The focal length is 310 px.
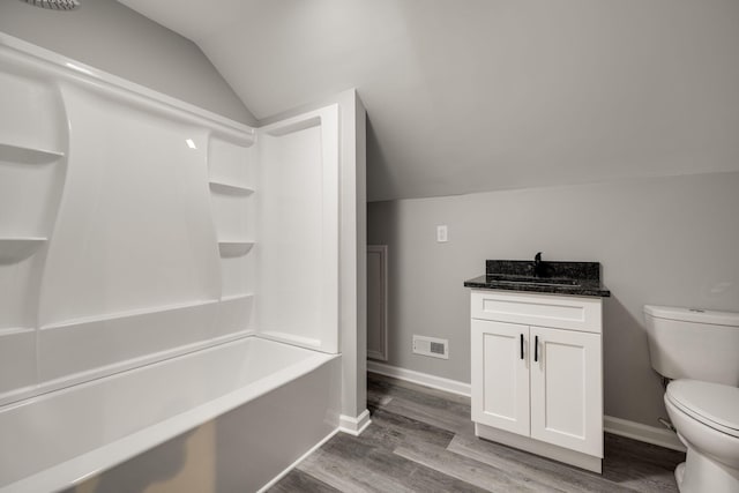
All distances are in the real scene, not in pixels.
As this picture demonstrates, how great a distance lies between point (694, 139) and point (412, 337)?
205 cm

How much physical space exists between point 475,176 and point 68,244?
90.8 inches

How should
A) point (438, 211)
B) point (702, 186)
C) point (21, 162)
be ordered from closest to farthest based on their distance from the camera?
point (21, 162), point (702, 186), point (438, 211)

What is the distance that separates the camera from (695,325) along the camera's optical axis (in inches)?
58.9

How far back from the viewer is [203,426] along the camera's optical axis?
1166 millimetres

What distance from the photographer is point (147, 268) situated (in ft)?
5.70

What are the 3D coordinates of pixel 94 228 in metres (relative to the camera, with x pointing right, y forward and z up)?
(-1.37, 1.53, 0.09)

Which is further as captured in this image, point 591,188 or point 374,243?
point 374,243

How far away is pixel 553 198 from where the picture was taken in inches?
77.6

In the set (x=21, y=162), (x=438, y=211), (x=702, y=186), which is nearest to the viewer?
(x=21, y=162)

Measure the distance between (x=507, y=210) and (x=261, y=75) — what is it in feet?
6.20

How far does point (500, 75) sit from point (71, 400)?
259 cm

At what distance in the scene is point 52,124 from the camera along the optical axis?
4.65 ft

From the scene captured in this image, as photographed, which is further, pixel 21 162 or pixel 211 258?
pixel 211 258

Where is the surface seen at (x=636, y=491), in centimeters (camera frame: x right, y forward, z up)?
(119, 137, -109)

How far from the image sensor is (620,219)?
1.79 meters

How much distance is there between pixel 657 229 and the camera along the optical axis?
1709 millimetres

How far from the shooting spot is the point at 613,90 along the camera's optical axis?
59.1 inches

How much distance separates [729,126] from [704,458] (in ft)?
4.83

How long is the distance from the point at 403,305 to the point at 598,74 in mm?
1895

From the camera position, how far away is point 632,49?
4.48 feet

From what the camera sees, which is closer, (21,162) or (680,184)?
(21,162)

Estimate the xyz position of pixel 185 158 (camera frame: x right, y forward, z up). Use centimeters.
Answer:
(-113, 189, 54)
